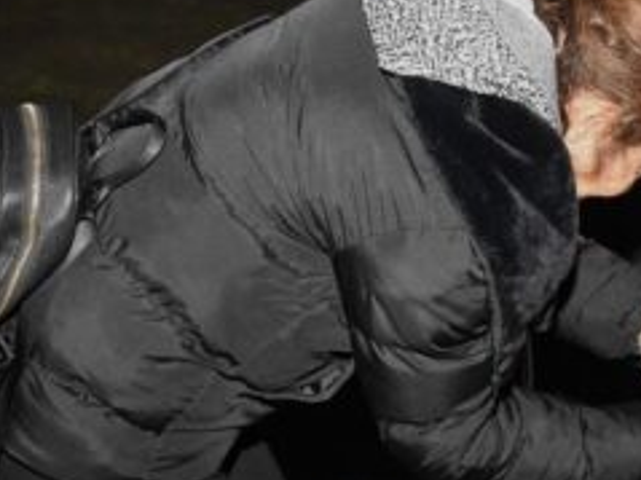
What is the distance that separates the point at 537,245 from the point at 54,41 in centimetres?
582

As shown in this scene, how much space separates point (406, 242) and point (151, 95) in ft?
1.76

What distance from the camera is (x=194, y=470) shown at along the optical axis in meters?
2.83

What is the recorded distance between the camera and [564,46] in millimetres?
2572

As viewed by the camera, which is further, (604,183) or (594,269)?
(594,269)

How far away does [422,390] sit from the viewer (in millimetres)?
2540

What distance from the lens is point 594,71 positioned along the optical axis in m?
2.54

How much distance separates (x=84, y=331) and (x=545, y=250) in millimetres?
672

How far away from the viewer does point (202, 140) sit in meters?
2.64

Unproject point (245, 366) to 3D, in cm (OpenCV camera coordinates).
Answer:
(-10, 18, 270)

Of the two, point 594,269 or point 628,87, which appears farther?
point 594,269

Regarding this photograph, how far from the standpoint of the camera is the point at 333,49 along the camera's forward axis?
2570 mm

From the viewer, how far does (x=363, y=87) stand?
8.26ft

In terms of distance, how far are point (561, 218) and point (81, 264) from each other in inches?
27.4

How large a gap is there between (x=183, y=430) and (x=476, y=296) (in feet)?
1.81

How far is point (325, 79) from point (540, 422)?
2.01 feet

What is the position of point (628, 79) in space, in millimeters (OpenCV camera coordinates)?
(423, -222, 2532)

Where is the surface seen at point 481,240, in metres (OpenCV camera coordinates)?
(0.21, 0.00, 2.43)

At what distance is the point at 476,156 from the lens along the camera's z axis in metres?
2.43

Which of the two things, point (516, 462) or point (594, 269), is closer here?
point (516, 462)

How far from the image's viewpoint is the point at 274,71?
8.58 feet
